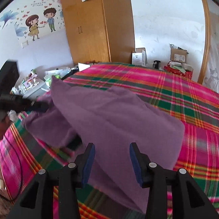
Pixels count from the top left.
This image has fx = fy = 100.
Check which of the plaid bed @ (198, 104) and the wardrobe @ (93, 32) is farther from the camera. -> It's the wardrobe.
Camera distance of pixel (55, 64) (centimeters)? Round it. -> Pixel (55, 64) sits about 135cm away.
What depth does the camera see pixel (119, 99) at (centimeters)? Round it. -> It's about 23cm away.
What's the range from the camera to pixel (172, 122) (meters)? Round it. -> Its depth is about 0.18m.
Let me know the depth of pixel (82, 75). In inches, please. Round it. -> Maybe 19in.
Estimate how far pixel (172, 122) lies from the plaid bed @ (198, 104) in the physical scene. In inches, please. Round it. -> Somewhere around 7in.
